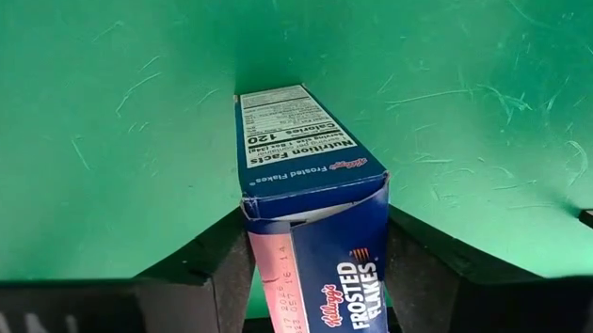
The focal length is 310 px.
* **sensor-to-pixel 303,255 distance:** 8.2 centimetres
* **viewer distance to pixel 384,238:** 8.6 centimetres
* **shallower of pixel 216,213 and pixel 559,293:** pixel 559,293
